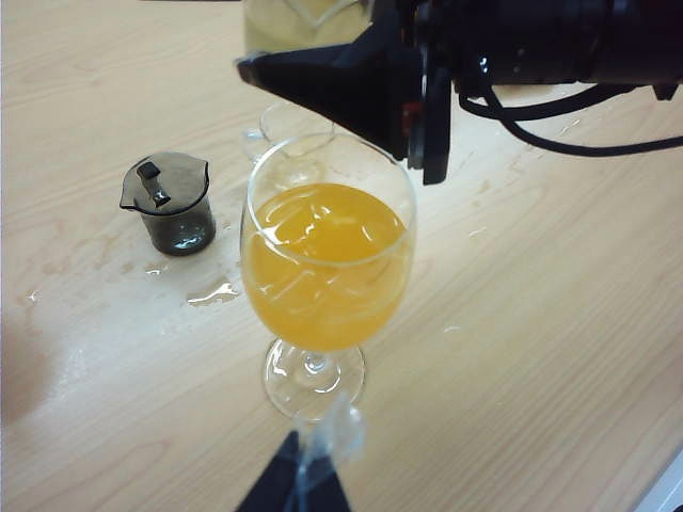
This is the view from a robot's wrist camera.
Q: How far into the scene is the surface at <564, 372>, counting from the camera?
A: Roughly 368 mm.
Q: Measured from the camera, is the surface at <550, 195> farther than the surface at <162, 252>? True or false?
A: True.
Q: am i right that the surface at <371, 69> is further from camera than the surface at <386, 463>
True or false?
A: False.
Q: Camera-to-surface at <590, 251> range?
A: Roughly 433 mm.
